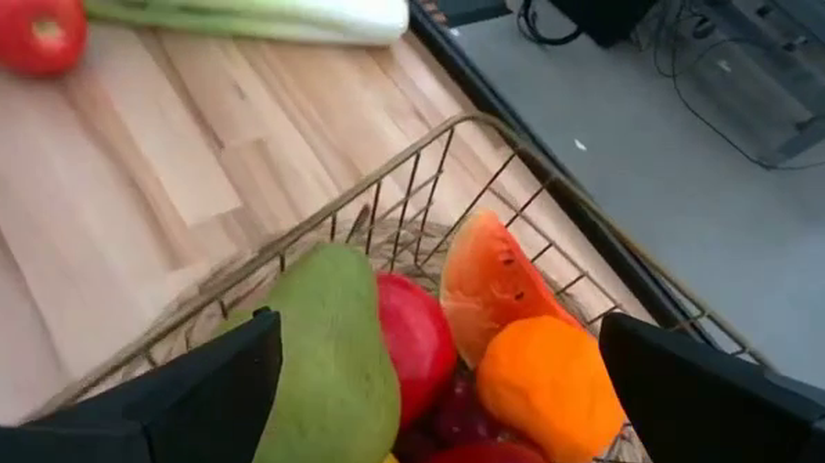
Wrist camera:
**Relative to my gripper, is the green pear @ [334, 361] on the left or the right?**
Left, I think.

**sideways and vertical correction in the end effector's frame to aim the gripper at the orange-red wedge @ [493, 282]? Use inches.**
Move the gripper 1.5 in right and 2.1 in down.

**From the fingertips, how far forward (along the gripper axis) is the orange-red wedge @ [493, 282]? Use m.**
I'd say 0.141 m.

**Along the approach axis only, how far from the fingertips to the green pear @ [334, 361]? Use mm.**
Still 34 mm.

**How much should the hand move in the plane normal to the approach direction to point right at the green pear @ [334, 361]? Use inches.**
In the tool frame, pointing the fingers straight at the green pear @ [334, 361] calls for a shift of 1.4 in left and 1.3 in down.

